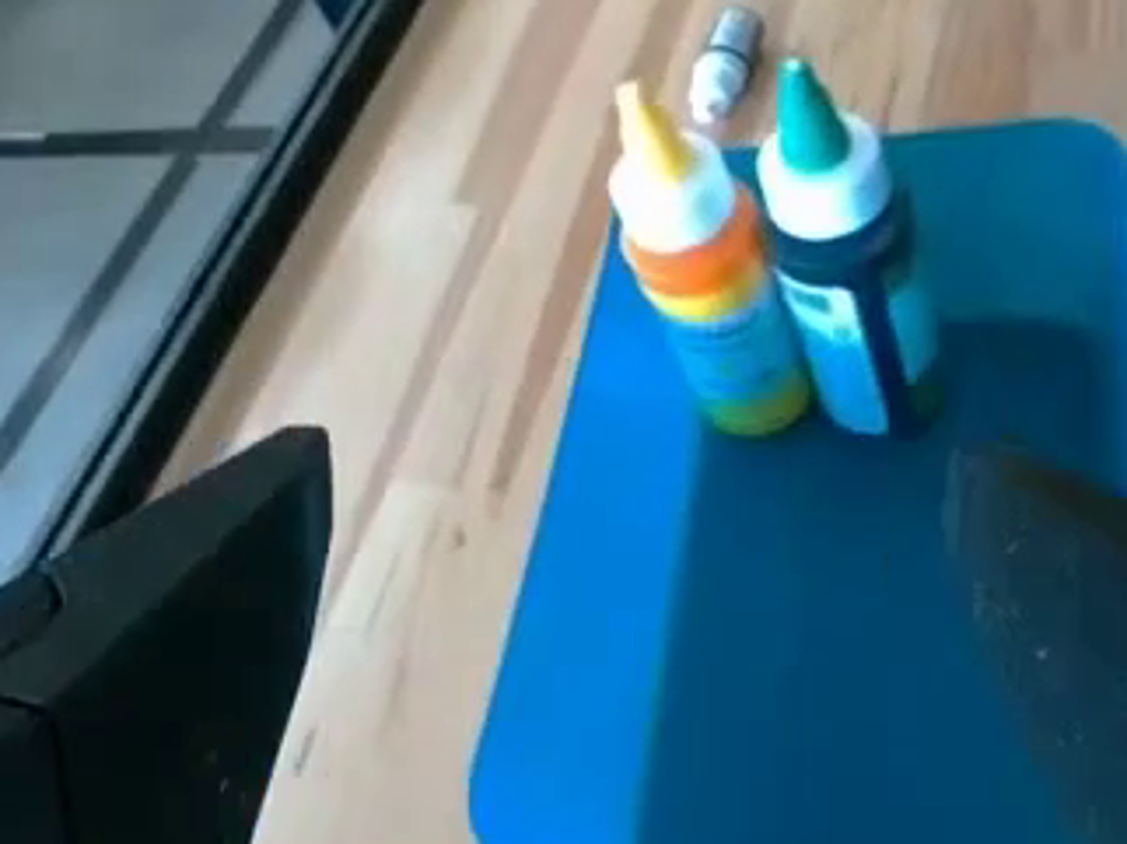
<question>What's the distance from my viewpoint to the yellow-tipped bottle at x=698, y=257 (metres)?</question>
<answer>0.264 m</answer>
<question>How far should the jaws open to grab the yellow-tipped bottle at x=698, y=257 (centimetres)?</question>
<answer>3.0 cm</answer>
